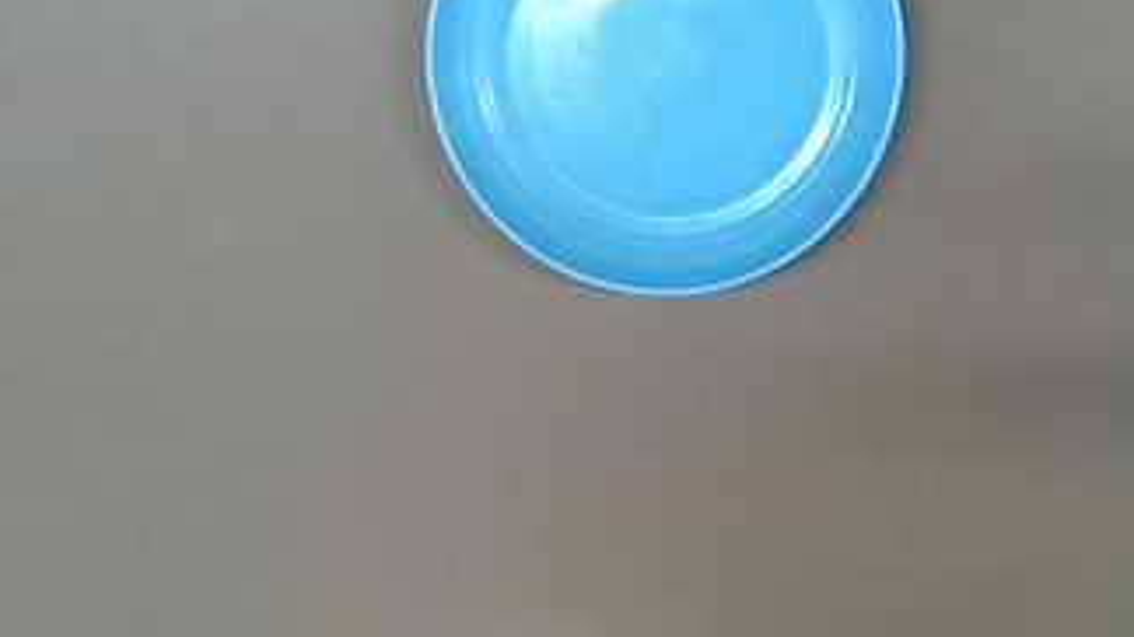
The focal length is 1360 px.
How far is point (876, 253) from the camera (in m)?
0.60
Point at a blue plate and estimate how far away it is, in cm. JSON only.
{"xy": [666, 19], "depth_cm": 58.1}
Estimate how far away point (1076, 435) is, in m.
0.61
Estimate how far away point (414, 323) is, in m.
0.62
